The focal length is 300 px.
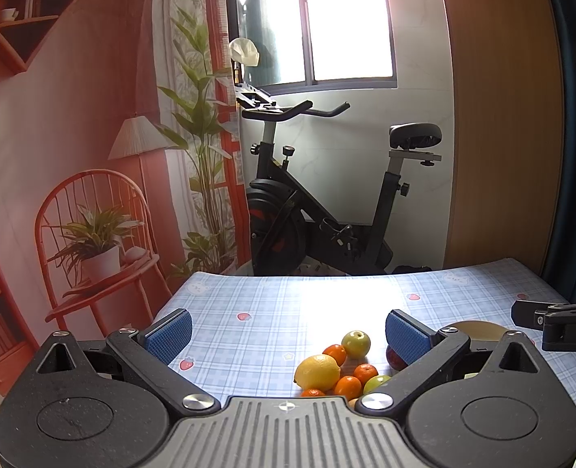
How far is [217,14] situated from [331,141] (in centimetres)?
82.9

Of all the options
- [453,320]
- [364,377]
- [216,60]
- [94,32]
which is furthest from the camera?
[216,60]

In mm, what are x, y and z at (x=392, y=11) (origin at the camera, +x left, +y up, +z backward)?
(-499, 1075, -1111)

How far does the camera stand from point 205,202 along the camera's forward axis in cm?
115.7

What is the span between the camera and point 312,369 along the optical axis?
38.1 cm

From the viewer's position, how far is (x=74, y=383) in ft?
0.18

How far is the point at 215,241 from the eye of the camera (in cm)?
122.5

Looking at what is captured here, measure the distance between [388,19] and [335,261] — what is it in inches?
47.72

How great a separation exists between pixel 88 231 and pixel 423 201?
1387 millimetres

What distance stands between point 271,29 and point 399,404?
196.3cm

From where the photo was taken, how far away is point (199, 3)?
0.93m

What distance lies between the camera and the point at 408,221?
1.43 metres

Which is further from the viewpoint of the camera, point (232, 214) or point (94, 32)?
point (232, 214)

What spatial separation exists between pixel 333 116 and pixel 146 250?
999mm

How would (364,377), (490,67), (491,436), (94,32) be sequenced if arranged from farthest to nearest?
(94,32) > (490,67) > (364,377) > (491,436)

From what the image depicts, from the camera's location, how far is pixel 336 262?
1.36 meters

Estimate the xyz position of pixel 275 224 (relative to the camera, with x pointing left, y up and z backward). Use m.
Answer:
(0.058, 0.046, -1.416)

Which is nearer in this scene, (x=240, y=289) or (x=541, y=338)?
(x=541, y=338)

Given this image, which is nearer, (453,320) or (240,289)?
(453,320)

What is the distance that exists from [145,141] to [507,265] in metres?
1.13

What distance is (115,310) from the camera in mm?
856

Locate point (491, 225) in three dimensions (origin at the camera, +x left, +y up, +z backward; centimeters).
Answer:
(-54.6, 2.6, -68.5)

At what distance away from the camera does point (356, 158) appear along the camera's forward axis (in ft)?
4.72
